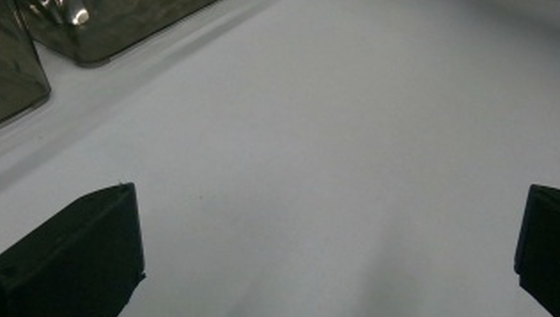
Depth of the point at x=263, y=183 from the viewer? roughly 17.4 cm
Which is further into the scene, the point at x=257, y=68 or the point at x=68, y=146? the point at x=257, y=68
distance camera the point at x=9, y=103 roughly 17.7 cm
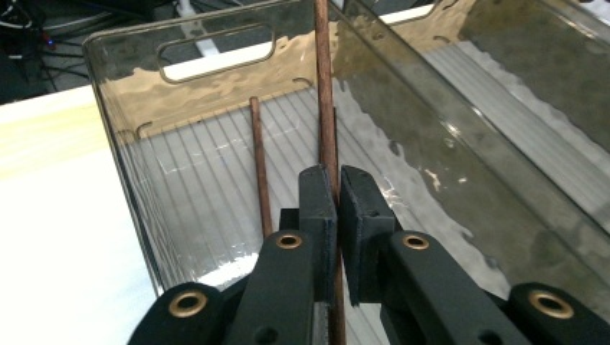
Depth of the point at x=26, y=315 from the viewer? roughly 16.3 cm
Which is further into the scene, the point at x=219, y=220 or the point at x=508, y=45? the point at x=508, y=45
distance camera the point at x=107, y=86 roughly 18.0 cm
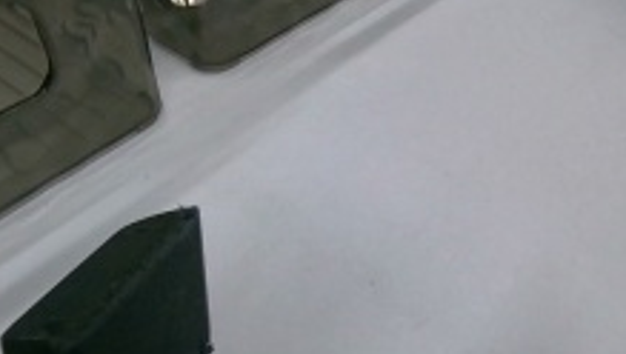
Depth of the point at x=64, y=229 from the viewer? roughly 19.2 cm
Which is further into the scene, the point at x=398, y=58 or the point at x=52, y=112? the point at x=398, y=58
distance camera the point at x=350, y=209 roughly 19.6 cm
